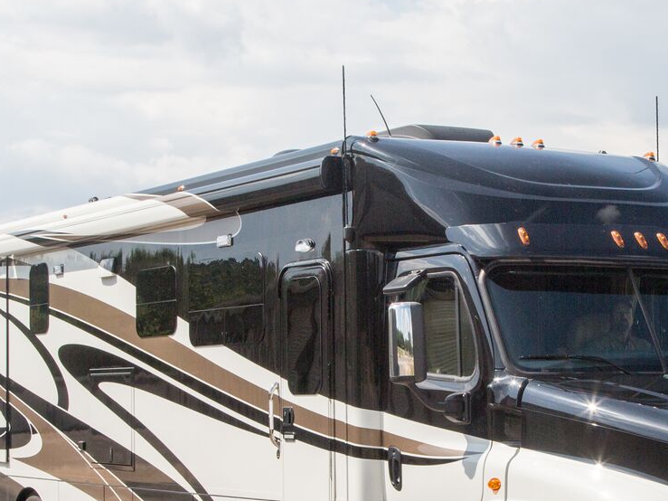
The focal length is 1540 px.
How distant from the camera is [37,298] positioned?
14733 mm

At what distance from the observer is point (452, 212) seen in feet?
32.1

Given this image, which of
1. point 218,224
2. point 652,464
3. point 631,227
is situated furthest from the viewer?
point 218,224

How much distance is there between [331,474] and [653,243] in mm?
2631

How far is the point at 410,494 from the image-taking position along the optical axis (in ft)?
32.1

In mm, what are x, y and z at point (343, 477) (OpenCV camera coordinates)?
(66, 1501, 10165)

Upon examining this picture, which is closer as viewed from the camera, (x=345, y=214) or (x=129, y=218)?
(x=345, y=214)

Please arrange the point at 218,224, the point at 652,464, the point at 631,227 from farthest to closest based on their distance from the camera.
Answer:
1. the point at 218,224
2. the point at 631,227
3. the point at 652,464

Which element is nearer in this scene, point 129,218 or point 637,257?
point 637,257

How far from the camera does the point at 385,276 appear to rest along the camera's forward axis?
1012 cm

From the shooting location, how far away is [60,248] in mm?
14335

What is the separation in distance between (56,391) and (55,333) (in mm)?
536

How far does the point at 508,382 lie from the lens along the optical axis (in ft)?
29.8

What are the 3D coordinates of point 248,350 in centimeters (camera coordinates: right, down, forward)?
(-62, 73, 1131)

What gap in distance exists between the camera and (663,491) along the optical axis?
8.12 metres

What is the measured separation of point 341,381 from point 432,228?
1.22 meters

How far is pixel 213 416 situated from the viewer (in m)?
11.7

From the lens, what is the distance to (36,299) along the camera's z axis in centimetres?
1475

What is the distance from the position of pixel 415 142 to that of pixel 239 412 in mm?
2550

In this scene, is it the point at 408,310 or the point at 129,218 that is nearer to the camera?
the point at 408,310

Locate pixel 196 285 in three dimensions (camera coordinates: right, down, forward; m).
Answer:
(-1.06, 0.28, 12.08)

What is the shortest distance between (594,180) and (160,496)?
183 inches

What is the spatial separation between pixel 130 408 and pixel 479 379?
14.9ft
